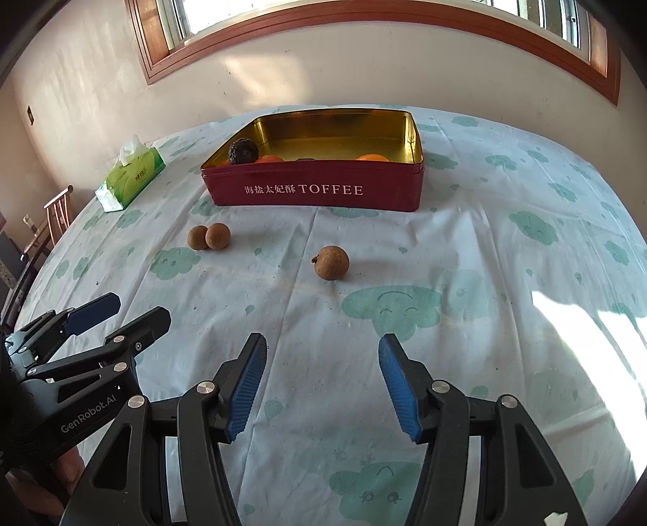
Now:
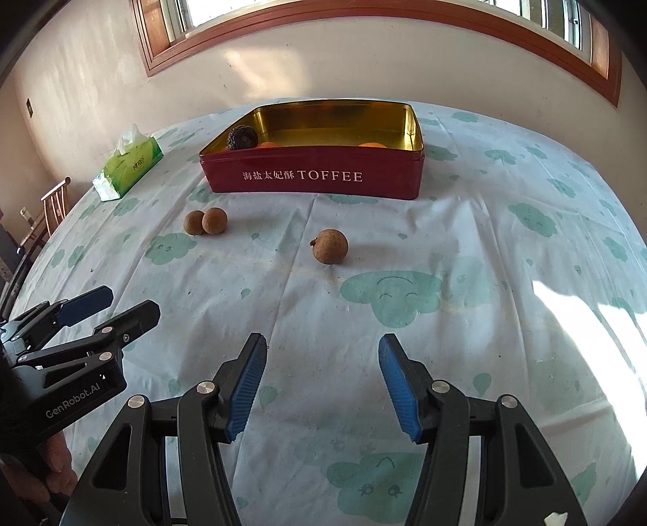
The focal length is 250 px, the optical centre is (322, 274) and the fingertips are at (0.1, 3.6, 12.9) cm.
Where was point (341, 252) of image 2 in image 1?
[342, 269]
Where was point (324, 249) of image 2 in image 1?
[325, 266]
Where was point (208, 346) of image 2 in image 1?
[214, 361]
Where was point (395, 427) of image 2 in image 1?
[395, 437]
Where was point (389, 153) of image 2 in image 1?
[389, 166]
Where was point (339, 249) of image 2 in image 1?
[340, 266]
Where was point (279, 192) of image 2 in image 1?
[281, 206]
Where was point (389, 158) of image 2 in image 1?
[389, 171]
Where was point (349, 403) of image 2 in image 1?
[351, 416]
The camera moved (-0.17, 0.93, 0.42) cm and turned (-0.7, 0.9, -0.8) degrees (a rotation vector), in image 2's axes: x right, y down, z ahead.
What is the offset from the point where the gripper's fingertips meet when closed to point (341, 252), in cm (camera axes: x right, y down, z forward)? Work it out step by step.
Match in image 1: (342, 269)
Lens distortion: small
With the camera's turn undone = (342, 269) rotated by (0.7, -0.9, 0.8) degrees = (338, 266)
Disparity in y = 266 - 252 = 14 px
Pixels from centre = 266 - 274 = -8 px
Depth = (focal length * move down - pixels from centre * move ahead) / disparity = (250 * 0.93 - (-8) * 0.42) / 14 = (232.5 - (-3.36)) / 14 = 235.86 / 14 = 16.8 cm
Right of the camera = (x - centre x) * depth / focal length = (341 - 322) * 16.8 / 250 = 1.3 cm
Down from the camera = (y - centre y) * depth / focal length = (252 - 274) * 16.8 / 250 = -1.5 cm
From the fingertips = (right, down, depth) - fingertips = (1.3, -1.5, 16.8) - (0.1, 3.6, 12.9) = (1.2, -5.1, 3.9) cm
Would closing now pinch that exact spot? no
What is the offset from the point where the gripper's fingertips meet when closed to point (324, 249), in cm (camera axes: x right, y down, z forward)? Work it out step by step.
Match in image 1: (325, 266)
Lens distortion: small
With the camera's turn undone = (325, 266) rotated by (0.7, -0.9, 0.8) degrees = (321, 263)
Disparity in y = 263 - 249 = 14 px
Pixels from centre = 263 - 274 = -11 px
Depth = (focal length * move down - pixels from centre * move ahead) / disparity = (250 * 0.93 - (-11) * 0.42) / 14 = (232.5 - (-4.62)) / 14 = 237.12 / 14 = 16.9 cm
Right of the camera = (x - centre x) * depth / focal length = (324 - 322) * 16.9 / 250 = 0.1 cm
Down from the camera = (y - centre y) * depth / focal length = (249 - 274) * 16.9 / 250 = -1.7 cm
From the fingertips = (right, down, depth) - fingertips = (0.1, -1.7, 16.9) - (0.1, 3.6, 12.9) = (0.0, -5.3, 4.0) cm
Would closing now pinch that exact spot? no
